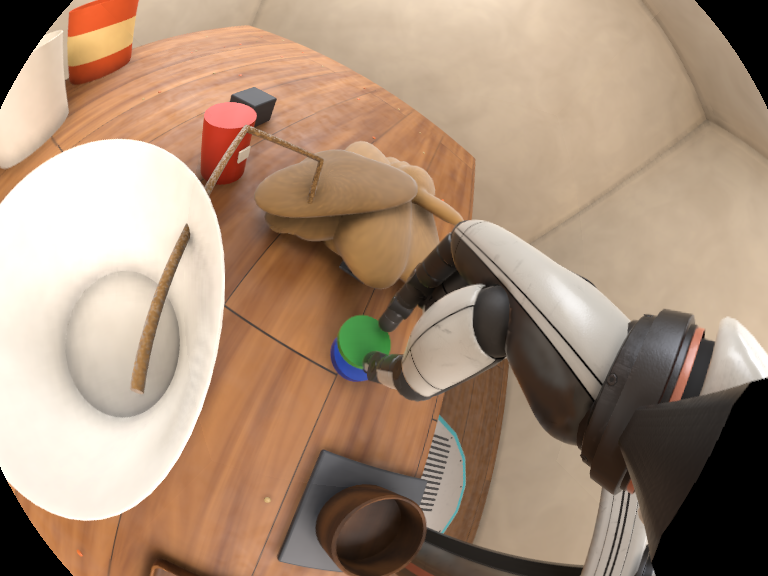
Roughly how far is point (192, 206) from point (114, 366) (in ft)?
0.57

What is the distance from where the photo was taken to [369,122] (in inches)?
21.03

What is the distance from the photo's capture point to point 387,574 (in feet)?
0.42

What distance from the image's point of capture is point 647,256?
0.95 meters

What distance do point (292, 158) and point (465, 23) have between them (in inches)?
70.01

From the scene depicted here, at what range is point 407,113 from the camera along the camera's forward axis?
2.289ft

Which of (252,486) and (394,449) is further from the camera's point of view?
(394,449)

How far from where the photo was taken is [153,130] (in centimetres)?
22.9

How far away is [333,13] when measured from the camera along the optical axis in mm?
1066

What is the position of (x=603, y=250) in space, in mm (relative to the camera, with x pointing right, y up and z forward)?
(1543, 264, 1316)

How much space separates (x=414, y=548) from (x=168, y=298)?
0.35 metres

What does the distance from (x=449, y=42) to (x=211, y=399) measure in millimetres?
2073

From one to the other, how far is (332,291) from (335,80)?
2.236ft

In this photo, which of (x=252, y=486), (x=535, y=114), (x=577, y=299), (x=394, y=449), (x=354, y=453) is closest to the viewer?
(x=577, y=299)

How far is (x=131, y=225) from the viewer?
0.14m

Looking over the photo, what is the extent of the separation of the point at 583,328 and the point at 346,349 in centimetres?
19.9

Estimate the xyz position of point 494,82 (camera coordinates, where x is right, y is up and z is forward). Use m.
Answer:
(0.761, 1.414, 1.239)

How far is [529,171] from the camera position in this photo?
5.404ft

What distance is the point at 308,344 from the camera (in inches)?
10.14

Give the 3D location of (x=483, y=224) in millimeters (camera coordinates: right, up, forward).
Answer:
(58, 37, 139)

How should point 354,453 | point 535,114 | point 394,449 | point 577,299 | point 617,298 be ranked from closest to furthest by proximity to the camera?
point 577,299
point 354,453
point 394,449
point 617,298
point 535,114

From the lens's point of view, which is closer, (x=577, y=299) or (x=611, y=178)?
(x=577, y=299)

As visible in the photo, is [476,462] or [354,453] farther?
[476,462]
